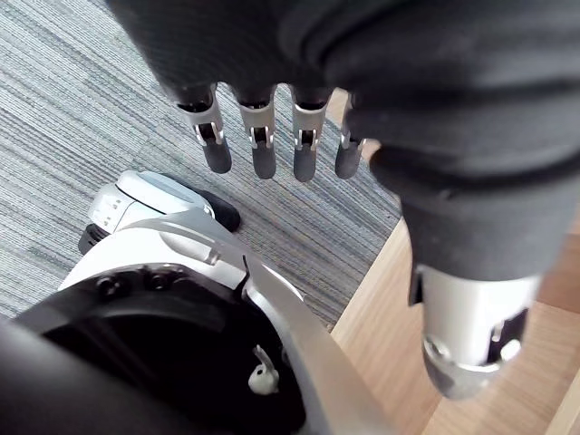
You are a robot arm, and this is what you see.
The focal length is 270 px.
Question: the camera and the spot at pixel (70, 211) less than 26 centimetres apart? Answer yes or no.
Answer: no

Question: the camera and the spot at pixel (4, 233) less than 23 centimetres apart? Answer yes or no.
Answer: no

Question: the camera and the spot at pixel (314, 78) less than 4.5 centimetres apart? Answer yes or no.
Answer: no

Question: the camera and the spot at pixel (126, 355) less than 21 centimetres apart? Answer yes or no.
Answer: yes

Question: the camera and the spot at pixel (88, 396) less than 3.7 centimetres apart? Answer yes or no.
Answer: no

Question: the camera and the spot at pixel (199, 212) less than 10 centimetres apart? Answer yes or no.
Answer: no

